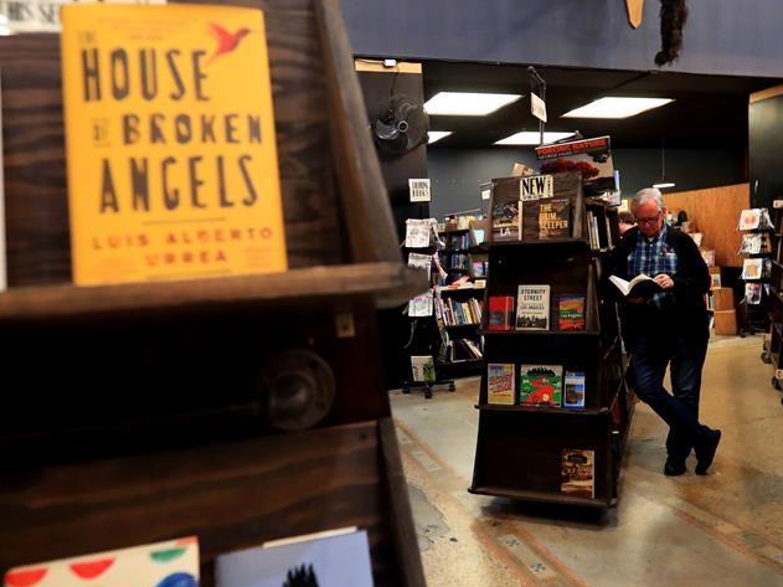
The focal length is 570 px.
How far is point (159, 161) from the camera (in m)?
0.586
